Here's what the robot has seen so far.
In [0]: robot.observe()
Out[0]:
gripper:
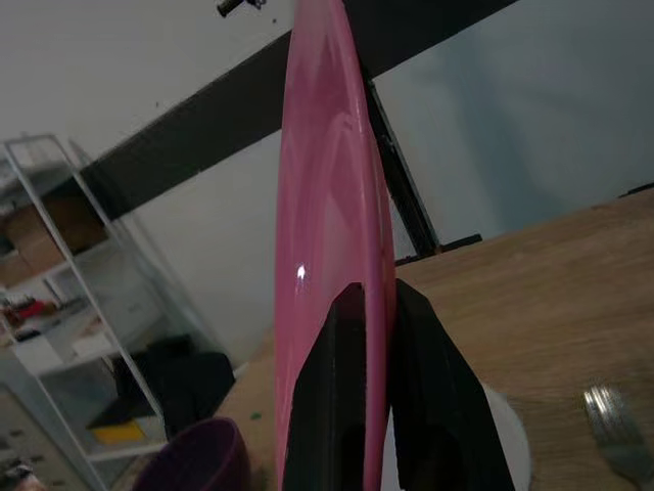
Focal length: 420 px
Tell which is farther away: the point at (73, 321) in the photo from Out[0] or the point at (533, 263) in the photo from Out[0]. the point at (73, 321) in the photo from Out[0]
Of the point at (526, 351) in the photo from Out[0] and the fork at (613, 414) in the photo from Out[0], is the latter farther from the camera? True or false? false
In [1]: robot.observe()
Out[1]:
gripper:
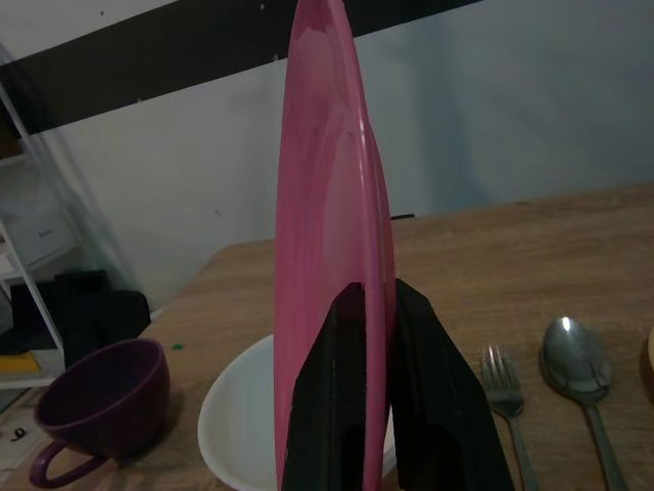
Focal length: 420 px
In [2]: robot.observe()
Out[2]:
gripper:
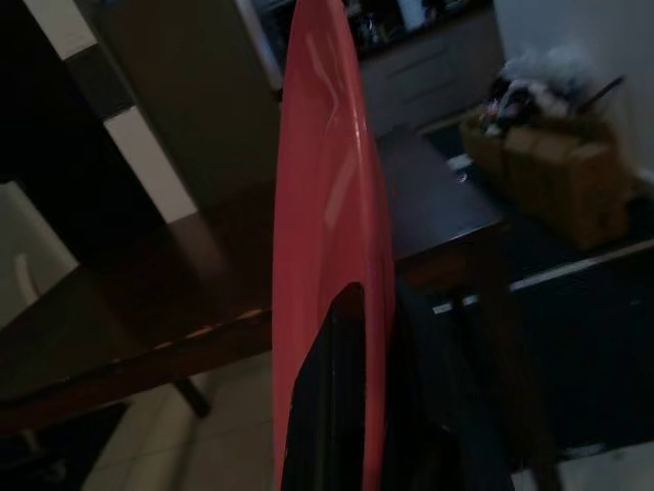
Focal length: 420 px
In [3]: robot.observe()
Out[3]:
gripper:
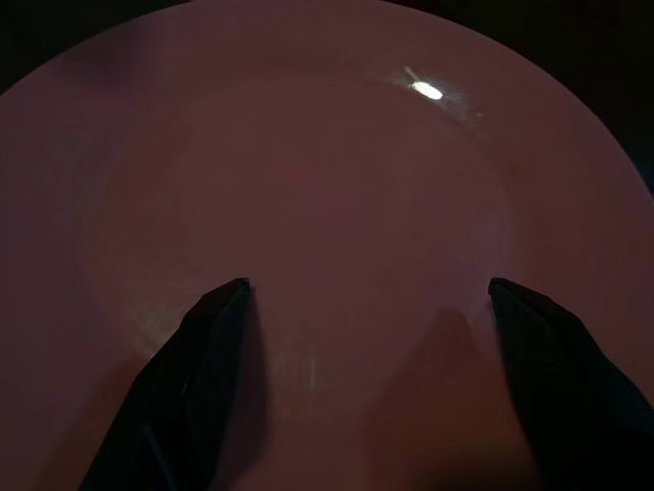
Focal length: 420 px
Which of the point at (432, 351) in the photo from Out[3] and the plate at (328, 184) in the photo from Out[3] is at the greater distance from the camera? the plate at (328, 184) in the photo from Out[3]
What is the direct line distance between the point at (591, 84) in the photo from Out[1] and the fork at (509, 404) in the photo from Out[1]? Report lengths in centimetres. 93.8 cm
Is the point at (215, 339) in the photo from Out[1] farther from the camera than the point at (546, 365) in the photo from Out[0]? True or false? true
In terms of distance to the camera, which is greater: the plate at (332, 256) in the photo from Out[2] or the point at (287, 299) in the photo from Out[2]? the point at (287, 299) in the photo from Out[2]
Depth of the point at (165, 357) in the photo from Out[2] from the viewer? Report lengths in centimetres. 52.7 cm
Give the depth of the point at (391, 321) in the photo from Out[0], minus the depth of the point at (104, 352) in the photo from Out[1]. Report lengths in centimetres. -25.4 cm
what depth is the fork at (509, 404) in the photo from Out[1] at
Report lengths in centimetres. 26.1 cm
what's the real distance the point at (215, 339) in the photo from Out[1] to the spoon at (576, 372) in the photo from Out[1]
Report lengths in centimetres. 32.8 cm
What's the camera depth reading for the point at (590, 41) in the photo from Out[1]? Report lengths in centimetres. 89.3 cm
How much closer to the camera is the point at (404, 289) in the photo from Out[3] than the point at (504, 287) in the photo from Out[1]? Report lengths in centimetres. 27.7 cm
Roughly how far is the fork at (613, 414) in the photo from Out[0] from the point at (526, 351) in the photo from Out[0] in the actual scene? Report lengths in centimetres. 9.0 cm
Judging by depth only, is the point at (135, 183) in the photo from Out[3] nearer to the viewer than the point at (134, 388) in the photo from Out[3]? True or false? false
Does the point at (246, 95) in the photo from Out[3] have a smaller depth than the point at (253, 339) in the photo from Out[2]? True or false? true
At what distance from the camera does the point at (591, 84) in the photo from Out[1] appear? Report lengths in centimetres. 92.8 cm
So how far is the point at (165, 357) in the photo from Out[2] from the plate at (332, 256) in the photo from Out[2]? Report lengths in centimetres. 45.1 cm
